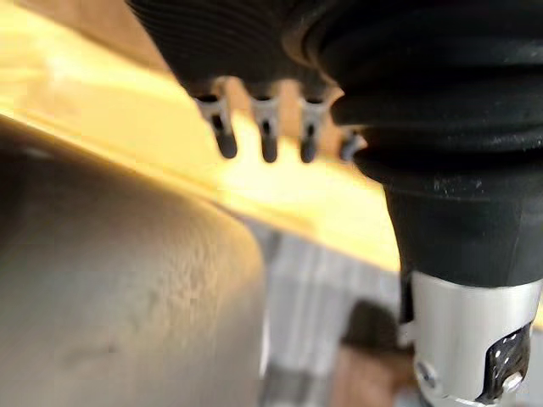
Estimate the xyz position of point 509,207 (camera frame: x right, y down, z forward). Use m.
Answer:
(0.055, -0.001, 0.061)

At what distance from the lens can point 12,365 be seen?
10.0 cm

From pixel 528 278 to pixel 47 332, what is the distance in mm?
170

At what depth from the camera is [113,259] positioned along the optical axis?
0.280ft

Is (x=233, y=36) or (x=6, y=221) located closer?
(x=233, y=36)

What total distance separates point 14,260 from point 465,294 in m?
0.17

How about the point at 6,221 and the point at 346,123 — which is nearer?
the point at 346,123

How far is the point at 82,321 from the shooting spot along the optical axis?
0.260 ft

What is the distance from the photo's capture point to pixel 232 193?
1.389ft

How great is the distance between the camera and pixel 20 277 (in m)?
0.10

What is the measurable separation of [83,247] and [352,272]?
752 millimetres

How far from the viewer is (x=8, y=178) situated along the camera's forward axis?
0.341 ft

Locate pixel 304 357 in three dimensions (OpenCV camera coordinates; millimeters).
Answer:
(63, 372, 654)

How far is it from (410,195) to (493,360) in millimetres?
74

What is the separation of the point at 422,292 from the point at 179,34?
0.386ft

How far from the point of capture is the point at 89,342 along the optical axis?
7.9cm

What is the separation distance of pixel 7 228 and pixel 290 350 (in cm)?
65.0

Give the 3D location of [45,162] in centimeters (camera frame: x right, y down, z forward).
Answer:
(-10.3, -2.1, 11.3)

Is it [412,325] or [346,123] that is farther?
[412,325]

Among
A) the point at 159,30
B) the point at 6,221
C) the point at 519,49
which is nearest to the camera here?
the point at 519,49

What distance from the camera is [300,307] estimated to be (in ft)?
2.19

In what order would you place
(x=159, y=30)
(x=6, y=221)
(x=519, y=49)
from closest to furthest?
1. (x=519, y=49)
2. (x=159, y=30)
3. (x=6, y=221)

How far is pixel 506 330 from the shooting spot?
85 mm
